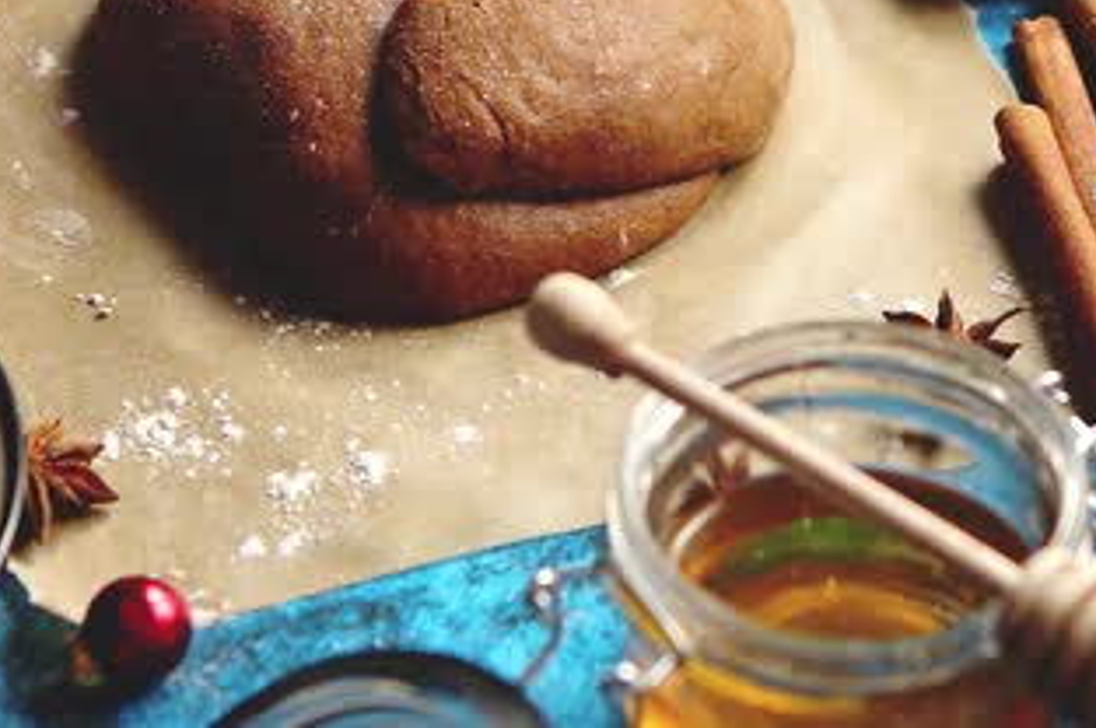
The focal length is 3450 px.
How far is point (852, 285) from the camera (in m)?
0.74
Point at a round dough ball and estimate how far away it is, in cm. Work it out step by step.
Pixel: (586, 54)
Edge pixels: (379, 78), (789, 29)
Apparent size = √((789 − 379)² + (78 − 29)²) = 413 px
Real size ≈ 8.9 cm
Distance from the camera = focal length × real size / apparent size = 3450 × 8.9 / 413 = 74.3 cm
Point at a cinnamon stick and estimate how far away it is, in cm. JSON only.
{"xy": [1080, 274], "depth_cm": 72.3}
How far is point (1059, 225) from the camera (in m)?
0.73
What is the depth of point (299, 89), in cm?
73.6
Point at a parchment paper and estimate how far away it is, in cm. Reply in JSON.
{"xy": [337, 397], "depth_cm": 71.4}
